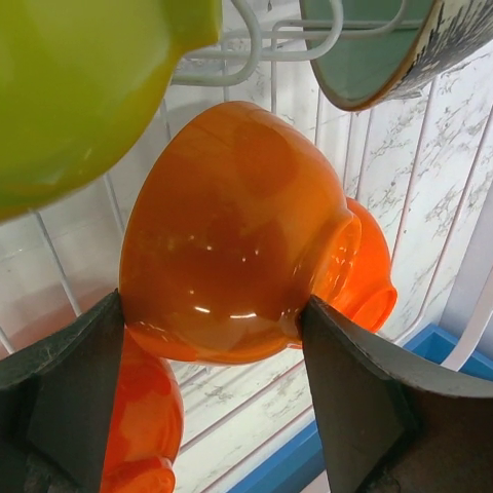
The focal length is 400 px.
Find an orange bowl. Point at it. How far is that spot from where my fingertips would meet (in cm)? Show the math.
Where the fingertips would meet: at (212, 303), depth ≈ 14.9 cm
Orange bowl: at (241, 218), depth ≈ 13.5 cm
Forward = object depth − fingertip depth = 13.5 − 14.9 = -1.4 cm
Right of the fingertips ≈ 1.0 cm
Down from the fingertips ≈ -3.1 cm
Distance = √(forward² + right² + down²) = √((-1.4)² + 1.0² + (-3.1)²) = 3.5 cm
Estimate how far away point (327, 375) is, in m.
0.114
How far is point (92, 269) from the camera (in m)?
0.202
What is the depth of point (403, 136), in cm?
31.2
